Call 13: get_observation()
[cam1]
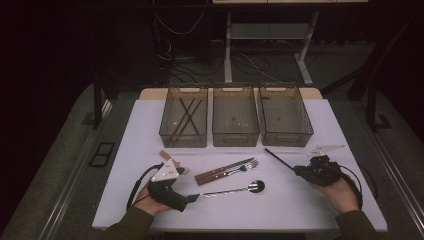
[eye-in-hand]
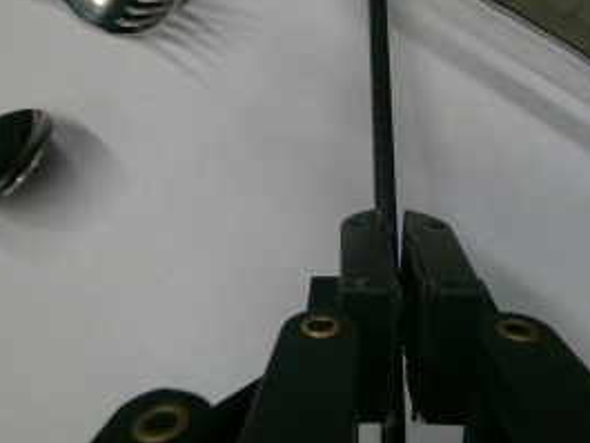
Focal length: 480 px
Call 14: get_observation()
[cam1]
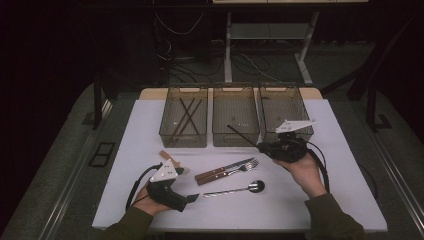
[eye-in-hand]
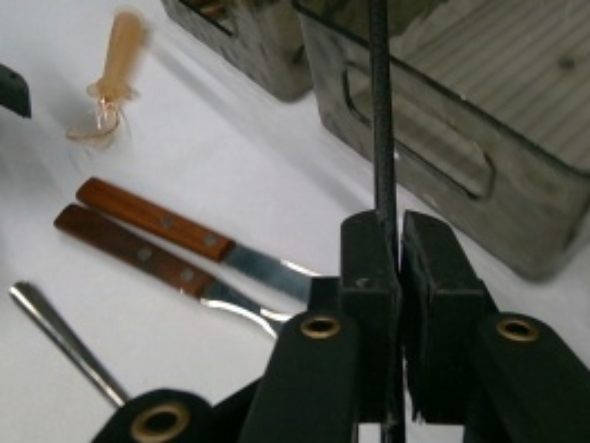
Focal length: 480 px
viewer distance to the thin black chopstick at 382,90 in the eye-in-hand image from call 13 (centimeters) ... 15.3
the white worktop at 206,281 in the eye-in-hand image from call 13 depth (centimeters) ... 14.6
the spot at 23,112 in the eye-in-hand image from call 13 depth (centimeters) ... 16.2
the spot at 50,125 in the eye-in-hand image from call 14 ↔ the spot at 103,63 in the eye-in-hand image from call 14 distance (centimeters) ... 6.1
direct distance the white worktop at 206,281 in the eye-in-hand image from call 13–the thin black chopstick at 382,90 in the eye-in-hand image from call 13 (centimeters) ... 8.1
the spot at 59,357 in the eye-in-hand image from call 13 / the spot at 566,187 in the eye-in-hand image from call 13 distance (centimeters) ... 15.7
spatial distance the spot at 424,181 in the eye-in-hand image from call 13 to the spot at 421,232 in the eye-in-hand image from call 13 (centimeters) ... 6.2
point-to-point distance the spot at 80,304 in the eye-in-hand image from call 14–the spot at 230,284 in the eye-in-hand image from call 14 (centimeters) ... 7.4
